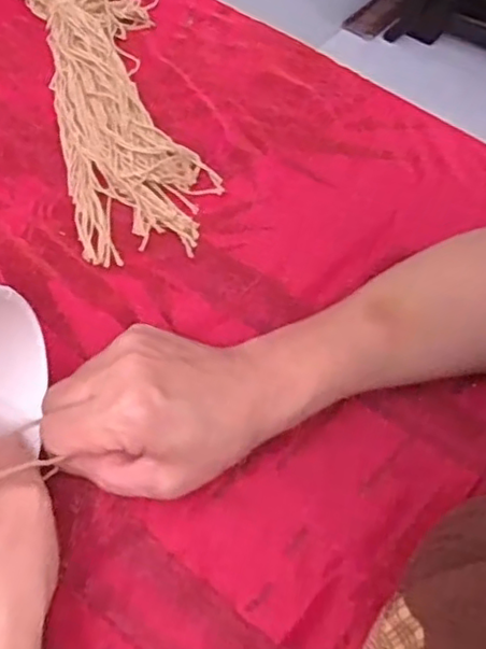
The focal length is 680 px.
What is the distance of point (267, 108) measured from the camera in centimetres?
53.6

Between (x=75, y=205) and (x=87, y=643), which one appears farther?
(x=75, y=205)

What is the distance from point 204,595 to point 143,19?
1.516ft

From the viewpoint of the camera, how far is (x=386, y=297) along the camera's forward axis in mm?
392

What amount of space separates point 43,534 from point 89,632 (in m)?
0.078

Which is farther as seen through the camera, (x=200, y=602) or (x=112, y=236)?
(x=112, y=236)

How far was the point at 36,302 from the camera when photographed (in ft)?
1.371

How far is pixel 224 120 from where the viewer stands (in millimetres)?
526

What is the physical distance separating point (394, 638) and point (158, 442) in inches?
5.07

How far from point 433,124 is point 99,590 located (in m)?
0.418

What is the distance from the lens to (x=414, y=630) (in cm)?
30.8

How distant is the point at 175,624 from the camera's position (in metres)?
0.347

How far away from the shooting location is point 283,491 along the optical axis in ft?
1.261

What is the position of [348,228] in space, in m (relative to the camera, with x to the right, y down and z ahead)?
(0.074, -0.071, 0.484)

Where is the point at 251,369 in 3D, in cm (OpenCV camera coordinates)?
(0.3, 2.1, 36.5)

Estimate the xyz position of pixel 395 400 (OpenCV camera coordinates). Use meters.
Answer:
(0.088, 0.042, 0.418)

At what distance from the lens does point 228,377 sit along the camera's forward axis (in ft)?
1.163

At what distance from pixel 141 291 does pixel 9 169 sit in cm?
14.2

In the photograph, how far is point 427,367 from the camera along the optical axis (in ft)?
1.285

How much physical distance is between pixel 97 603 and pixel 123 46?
0.431m

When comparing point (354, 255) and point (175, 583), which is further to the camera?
point (354, 255)

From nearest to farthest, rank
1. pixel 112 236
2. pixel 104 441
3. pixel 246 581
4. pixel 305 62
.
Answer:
pixel 104 441 < pixel 246 581 < pixel 112 236 < pixel 305 62

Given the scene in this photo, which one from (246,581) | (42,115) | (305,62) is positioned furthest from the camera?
(305,62)
